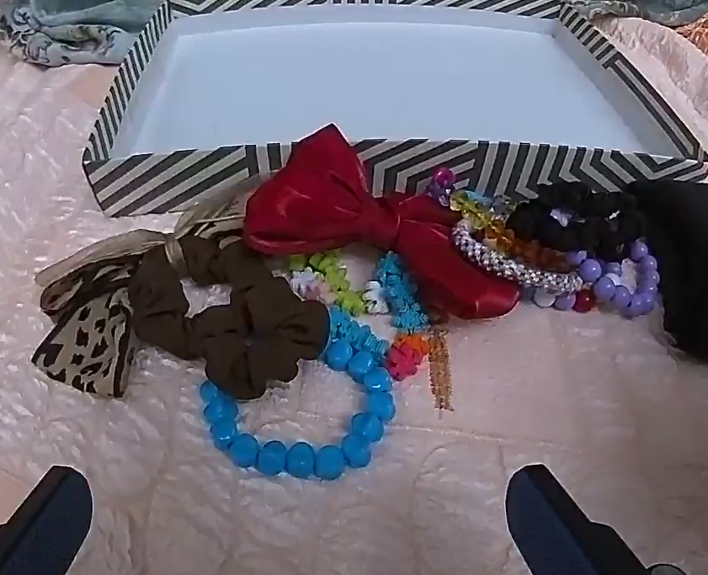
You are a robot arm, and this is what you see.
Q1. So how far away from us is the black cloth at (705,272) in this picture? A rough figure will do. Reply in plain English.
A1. It's roughly 187 millimetres from the lens.

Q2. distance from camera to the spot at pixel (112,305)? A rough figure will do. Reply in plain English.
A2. Looks like 180 millimetres.

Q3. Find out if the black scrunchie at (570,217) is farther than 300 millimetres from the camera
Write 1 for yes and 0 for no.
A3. 0

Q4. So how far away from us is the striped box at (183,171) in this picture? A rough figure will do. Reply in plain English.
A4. The depth is 219 millimetres.

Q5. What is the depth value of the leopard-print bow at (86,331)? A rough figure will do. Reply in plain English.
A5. 177 millimetres from the camera.

